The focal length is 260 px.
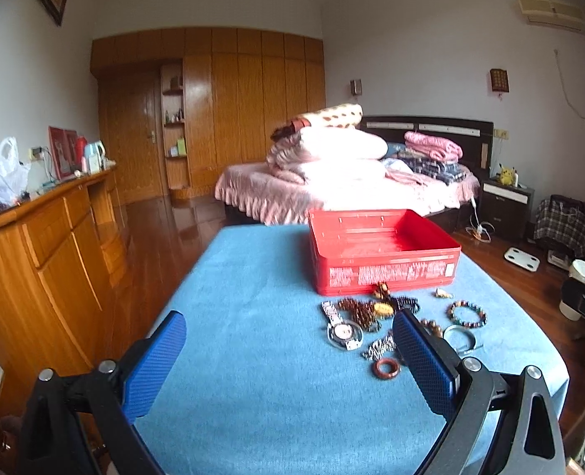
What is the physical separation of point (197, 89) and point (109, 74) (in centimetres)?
141.6

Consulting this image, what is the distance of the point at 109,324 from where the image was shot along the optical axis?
92.5cm

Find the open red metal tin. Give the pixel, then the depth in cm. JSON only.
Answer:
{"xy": [381, 254], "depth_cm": 34.6}

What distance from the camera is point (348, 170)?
1395mm

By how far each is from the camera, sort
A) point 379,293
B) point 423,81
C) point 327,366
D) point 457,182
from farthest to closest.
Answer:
point 423,81
point 457,182
point 379,293
point 327,366

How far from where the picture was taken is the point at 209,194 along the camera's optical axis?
133.64 inches

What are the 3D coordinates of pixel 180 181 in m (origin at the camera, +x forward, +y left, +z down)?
(3.323, 1.592, -0.798)

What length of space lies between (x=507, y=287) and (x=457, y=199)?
0.874m

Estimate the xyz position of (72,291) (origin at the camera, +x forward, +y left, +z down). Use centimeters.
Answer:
(65.8, 79.9, 19.8)

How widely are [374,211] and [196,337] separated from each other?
0.443 m

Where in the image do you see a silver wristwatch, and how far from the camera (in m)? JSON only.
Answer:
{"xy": [344, 331], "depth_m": 0.295}

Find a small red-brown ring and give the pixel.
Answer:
(386, 370)

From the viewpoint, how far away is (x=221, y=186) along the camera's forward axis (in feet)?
8.163

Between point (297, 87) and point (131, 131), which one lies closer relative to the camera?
point (131, 131)

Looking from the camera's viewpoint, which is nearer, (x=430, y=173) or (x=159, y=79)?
(x=430, y=173)

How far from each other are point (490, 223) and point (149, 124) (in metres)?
4.325

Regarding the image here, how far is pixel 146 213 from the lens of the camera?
2.749 meters

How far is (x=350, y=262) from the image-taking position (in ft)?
1.142

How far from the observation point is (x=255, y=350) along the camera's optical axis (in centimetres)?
27.5

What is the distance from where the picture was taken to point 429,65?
2.097 m
